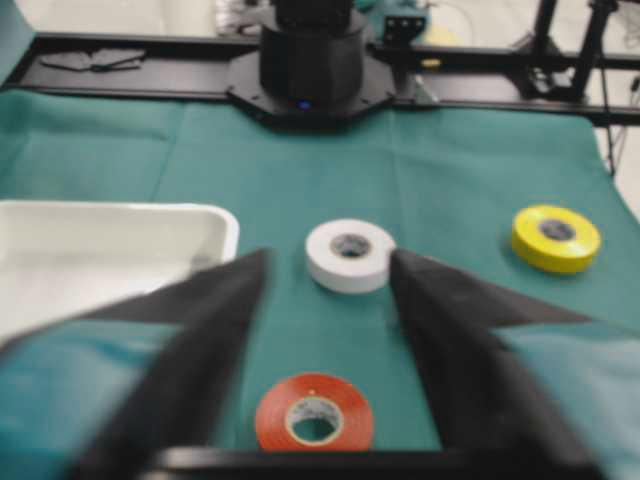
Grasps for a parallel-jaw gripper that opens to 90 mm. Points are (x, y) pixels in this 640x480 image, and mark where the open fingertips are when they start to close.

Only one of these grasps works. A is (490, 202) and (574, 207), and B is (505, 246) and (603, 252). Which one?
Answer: B

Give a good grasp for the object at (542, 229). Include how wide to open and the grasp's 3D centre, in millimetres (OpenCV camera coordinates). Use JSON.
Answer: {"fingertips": [[503, 228], [603, 259]], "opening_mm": 90, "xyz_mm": [221, 7, 580]}

